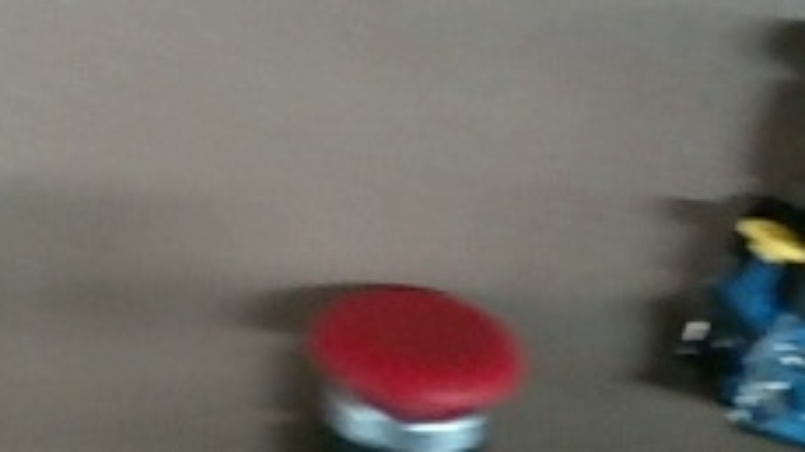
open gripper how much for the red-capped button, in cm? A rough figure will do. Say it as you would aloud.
four centimetres
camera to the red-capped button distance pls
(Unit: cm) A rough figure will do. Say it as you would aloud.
twenty-four centimetres
